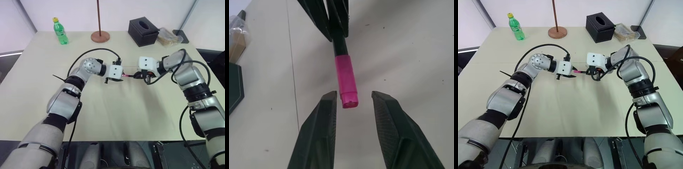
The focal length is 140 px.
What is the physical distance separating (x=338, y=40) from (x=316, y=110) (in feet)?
0.21

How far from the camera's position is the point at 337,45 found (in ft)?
0.37

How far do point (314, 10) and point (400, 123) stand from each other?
0.09 meters

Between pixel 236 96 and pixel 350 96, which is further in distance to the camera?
pixel 236 96

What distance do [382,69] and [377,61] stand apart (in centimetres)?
1.3

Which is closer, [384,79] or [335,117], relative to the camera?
[335,117]

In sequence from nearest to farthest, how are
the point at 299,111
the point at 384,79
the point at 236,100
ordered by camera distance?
the point at 384,79 → the point at 299,111 → the point at 236,100

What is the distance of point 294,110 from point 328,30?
173 mm

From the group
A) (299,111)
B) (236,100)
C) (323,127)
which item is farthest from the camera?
(236,100)

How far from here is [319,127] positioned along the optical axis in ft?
0.21

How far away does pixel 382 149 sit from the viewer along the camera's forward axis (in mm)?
78

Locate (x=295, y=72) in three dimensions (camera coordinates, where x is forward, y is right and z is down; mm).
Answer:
(266, -89, -25)

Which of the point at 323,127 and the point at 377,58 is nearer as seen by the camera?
the point at 323,127

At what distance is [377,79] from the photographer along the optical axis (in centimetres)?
16.8

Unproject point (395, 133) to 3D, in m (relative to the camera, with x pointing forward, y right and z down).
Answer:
(0.061, 0.024, 0.021)

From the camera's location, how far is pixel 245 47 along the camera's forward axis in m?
0.44

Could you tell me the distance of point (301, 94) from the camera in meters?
0.24

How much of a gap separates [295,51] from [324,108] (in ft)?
0.78

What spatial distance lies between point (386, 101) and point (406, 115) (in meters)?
0.01

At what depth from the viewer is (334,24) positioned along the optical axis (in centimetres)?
11.4

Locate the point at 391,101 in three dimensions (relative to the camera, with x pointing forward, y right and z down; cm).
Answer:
(7.6, 2.7, 0.9)

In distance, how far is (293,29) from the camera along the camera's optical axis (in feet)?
1.02

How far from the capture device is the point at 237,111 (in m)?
0.36
